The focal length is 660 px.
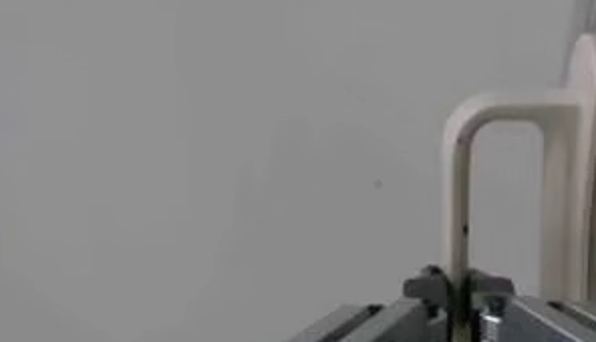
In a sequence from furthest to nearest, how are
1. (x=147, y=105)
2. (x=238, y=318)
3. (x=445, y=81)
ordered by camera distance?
(x=238, y=318) → (x=147, y=105) → (x=445, y=81)

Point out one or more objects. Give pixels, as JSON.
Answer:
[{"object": "lid handle", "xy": [458, 184]}]

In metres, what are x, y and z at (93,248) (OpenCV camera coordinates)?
(-0.160, 0.061, 0.575)

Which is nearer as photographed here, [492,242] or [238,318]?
[492,242]

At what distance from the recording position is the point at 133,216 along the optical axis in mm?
562

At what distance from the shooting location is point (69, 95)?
1.770 feet

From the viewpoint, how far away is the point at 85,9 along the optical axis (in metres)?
0.518

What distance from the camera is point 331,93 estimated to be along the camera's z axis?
0.508m

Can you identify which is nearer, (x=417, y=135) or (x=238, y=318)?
(x=417, y=135)

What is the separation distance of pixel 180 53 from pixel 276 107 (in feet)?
0.269

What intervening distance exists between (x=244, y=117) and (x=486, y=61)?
190 millimetres

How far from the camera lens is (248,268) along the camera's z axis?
0.560 metres

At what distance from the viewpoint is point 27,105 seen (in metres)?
0.547

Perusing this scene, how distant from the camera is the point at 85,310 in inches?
23.34

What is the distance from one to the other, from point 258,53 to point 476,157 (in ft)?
0.607

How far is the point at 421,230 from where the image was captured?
1.735ft

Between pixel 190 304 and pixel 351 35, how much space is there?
259 millimetres

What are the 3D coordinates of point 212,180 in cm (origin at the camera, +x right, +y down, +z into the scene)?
(-6.4, 0.6, 54.1)
